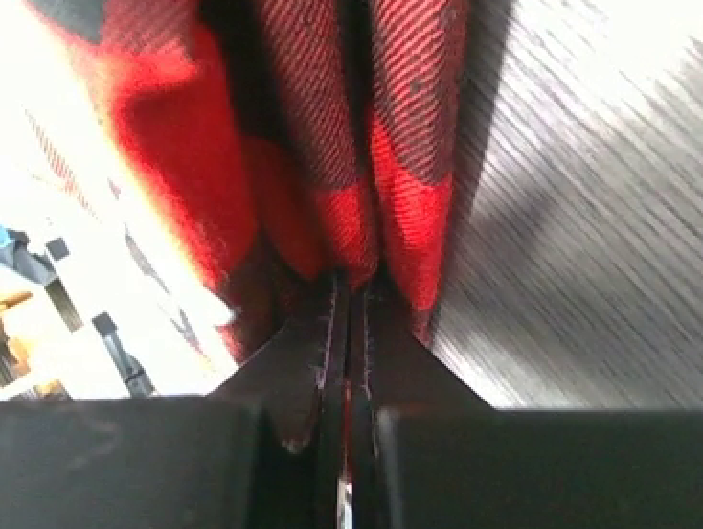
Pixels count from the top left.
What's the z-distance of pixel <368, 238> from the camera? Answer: The camera is 4.4 inches from pixel <368, 238>.
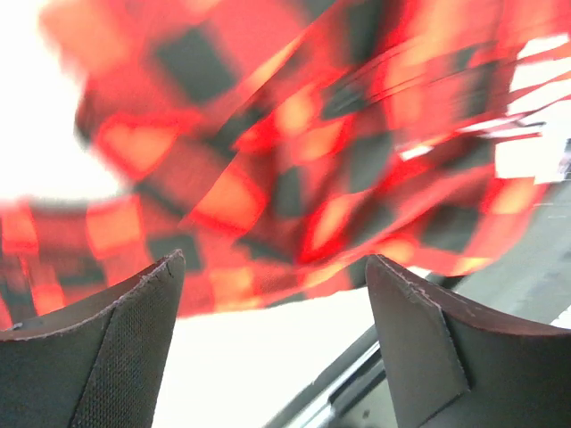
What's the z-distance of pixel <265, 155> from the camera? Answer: The camera is 9.1 inches from pixel <265, 155>.
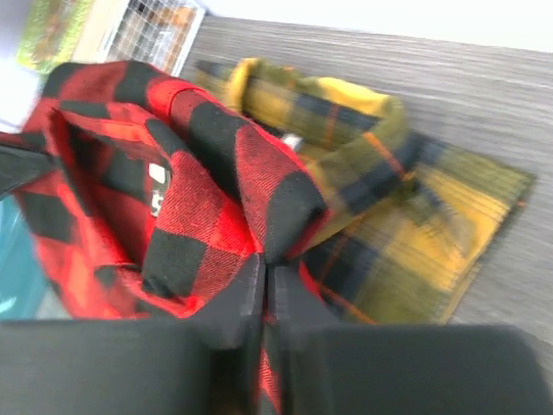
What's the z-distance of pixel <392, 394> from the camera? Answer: The camera is 1.2 inches from pixel <392, 394>.
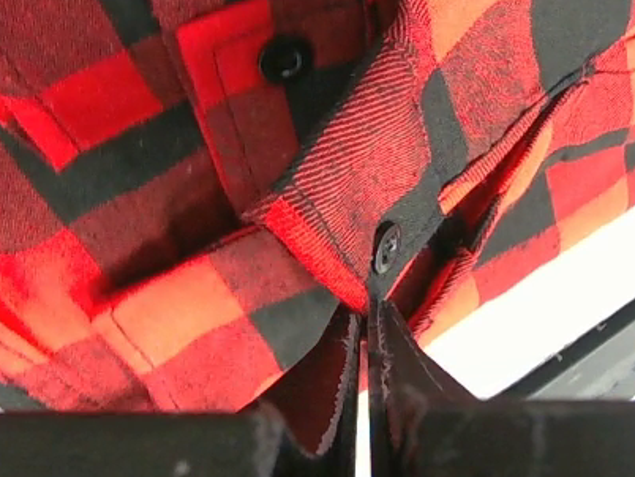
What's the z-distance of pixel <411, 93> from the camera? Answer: The camera is 5.4 inches from pixel <411, 93>.
